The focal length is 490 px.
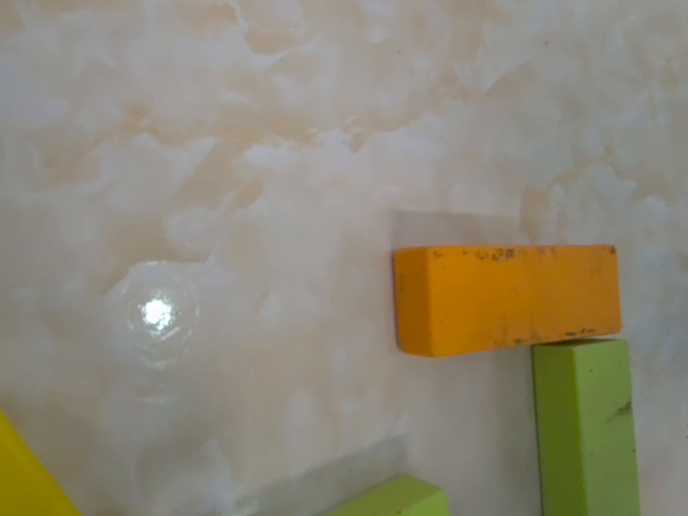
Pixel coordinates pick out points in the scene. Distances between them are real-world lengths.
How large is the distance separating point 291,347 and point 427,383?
0.048 metres

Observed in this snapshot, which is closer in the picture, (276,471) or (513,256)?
(276,471)

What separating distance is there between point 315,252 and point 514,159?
88 mm

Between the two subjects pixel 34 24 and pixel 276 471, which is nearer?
pixel 34 24

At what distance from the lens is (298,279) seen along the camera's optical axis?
0.423ft

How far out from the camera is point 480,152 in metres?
0.176

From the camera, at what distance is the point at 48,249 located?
9.3 centimetres

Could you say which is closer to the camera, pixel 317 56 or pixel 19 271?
pixel 19 271

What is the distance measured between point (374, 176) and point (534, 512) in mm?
118

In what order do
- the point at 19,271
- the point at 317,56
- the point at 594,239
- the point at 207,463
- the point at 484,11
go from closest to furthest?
the point at 19,271
the point at 207,463
the point at 317,56
the point at 484,11
the point at 594,239

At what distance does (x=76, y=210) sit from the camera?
3.82 inches

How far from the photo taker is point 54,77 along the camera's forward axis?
0.097 m

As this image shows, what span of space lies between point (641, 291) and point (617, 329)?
49 millimetres

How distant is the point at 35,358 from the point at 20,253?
0.021m

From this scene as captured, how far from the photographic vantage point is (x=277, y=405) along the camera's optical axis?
0.121 metres

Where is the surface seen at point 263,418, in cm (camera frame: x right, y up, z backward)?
(-2.1, -3.8, -11.9)

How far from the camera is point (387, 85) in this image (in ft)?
0.506

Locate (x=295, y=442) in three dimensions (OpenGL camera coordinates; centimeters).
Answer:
(-1.3, -4.5, -12.3)

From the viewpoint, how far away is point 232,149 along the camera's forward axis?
0.121 metres

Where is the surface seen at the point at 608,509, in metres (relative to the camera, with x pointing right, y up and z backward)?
(0.081, -0.076, -0.172)

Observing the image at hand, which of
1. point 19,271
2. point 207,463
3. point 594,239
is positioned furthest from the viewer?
point 594,239

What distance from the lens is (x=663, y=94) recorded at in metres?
0.249
